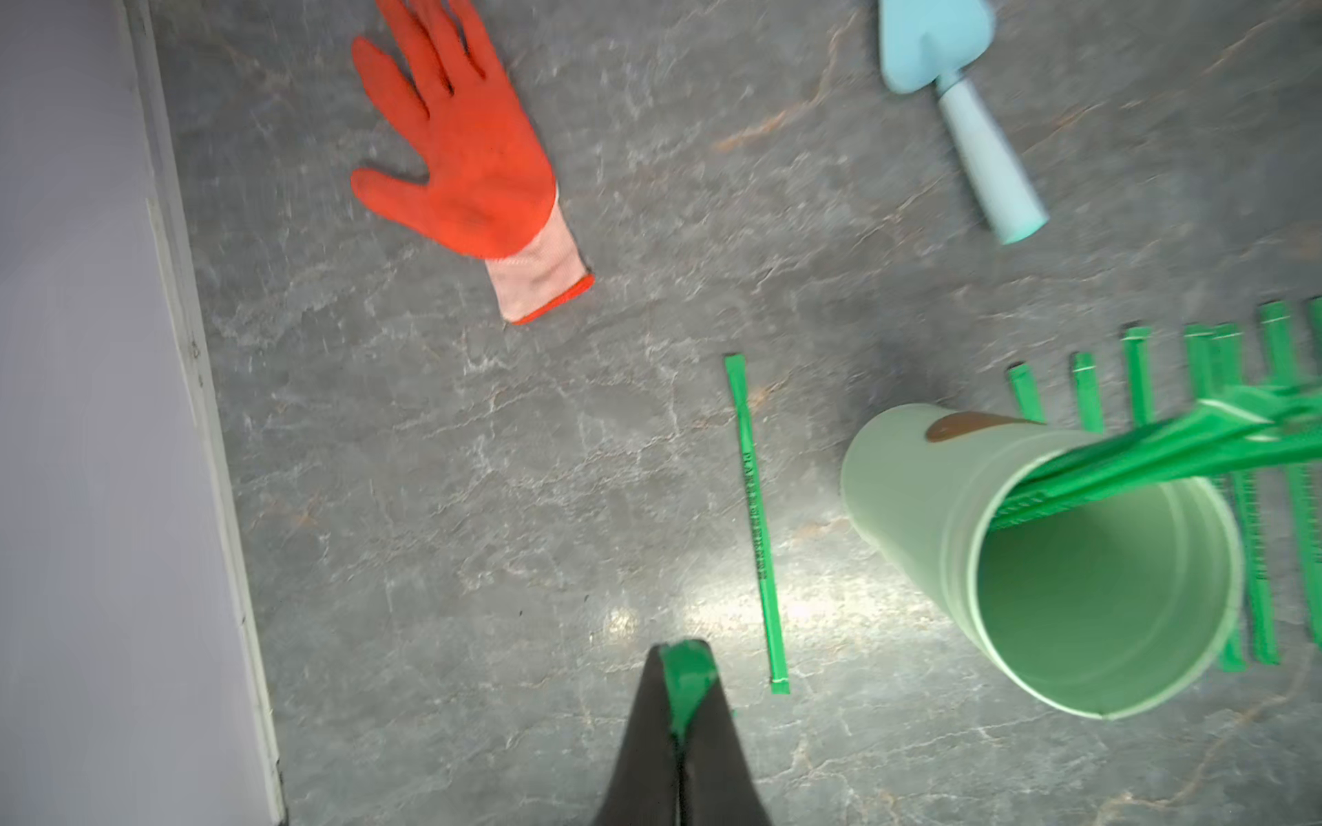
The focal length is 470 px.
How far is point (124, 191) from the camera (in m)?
0.349
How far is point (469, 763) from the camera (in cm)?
37.4
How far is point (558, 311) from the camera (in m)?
0.341
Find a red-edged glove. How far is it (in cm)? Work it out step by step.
Position in the image: (484, 208)
Edges: (363, 204), (529, 123)
Size in pixels = sqrt((529 - 363)^2 + (204 - 123)^2) = 185 px
Physical size ≈ 13.2 cm
Depth = focal length * physical size / size in pixels = 470 * 13.2 / 185 = 33.5 cm
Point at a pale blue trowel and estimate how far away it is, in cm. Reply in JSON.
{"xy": [934, 32], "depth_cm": 30.6}
